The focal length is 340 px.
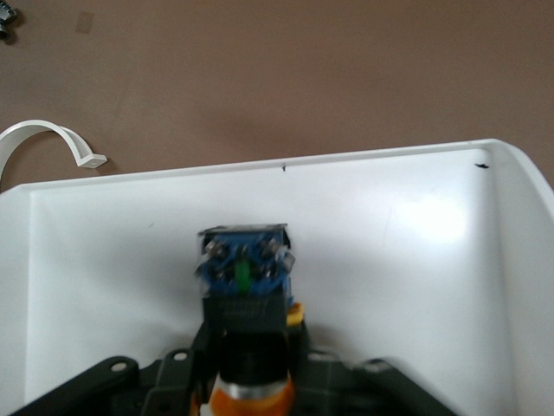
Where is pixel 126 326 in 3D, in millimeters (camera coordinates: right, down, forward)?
(-90, 69, 196)

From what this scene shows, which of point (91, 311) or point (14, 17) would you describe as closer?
point (91, 311)

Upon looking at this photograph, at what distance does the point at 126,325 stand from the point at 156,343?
0.072 ft

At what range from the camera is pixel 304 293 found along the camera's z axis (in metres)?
0.175

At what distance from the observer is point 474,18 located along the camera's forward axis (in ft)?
1.155

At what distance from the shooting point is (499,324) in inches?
5.96

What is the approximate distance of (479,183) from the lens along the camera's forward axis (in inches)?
5.92

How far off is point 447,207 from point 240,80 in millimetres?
314

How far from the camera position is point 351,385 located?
0.109 metres

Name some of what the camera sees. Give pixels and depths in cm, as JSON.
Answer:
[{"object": "button", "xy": [242, 276], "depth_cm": 13.1}, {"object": "tray floor", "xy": [389, 260], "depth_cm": 16.4}]

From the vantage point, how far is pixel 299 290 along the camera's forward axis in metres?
0.176

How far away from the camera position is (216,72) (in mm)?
405

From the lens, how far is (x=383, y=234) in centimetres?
16.3

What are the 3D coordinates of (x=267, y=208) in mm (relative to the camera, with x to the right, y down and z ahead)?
(-6, 0, 171)

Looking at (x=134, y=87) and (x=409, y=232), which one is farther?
(x=134, y=87)

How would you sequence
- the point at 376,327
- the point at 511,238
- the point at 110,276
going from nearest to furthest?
the point at 511,238, the point at 376,327, the point at 110,276

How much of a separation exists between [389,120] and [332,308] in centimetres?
25.8

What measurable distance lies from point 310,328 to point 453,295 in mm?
72
